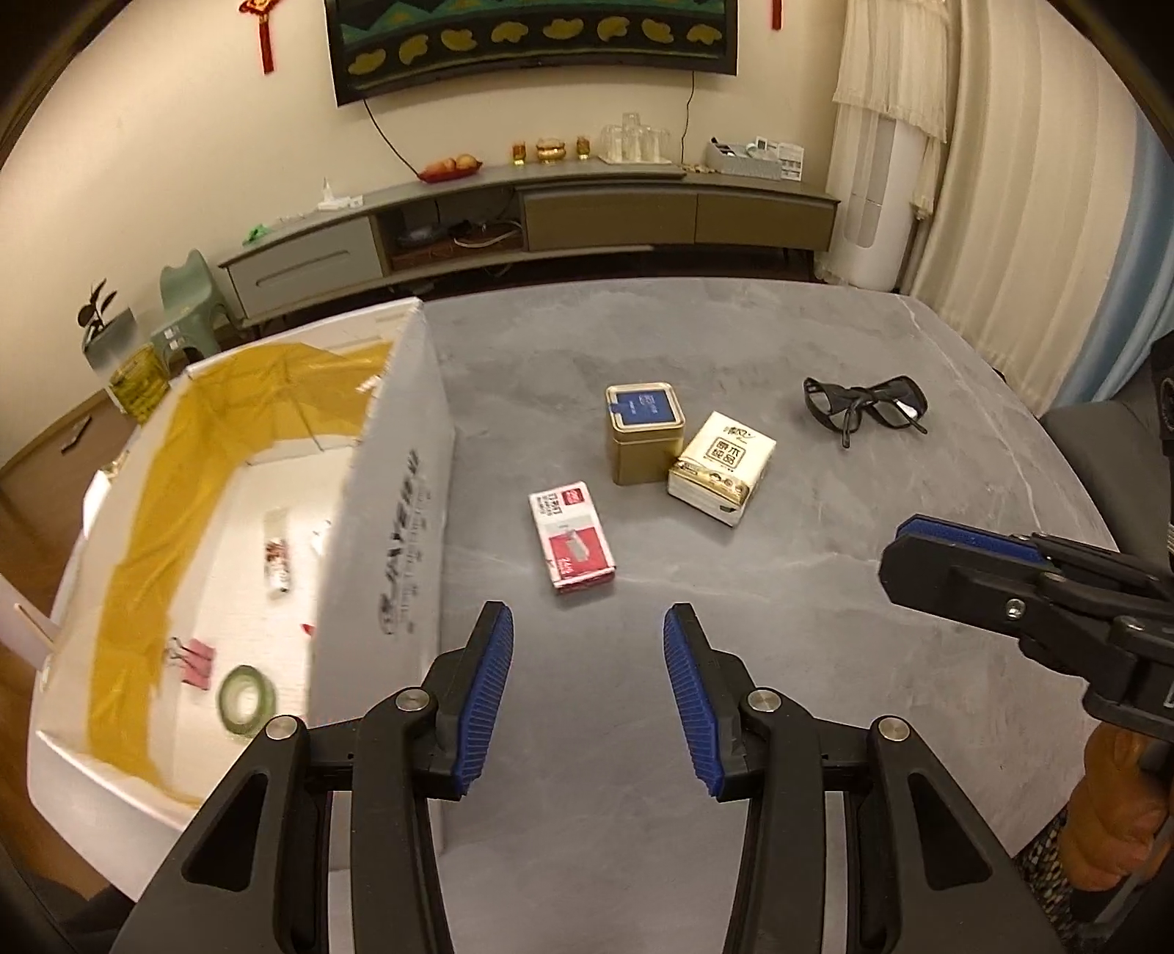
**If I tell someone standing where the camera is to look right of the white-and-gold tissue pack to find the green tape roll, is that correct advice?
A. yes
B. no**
B

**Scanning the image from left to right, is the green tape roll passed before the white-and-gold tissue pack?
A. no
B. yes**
B

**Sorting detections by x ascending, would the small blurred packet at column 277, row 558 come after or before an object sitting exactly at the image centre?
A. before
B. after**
A

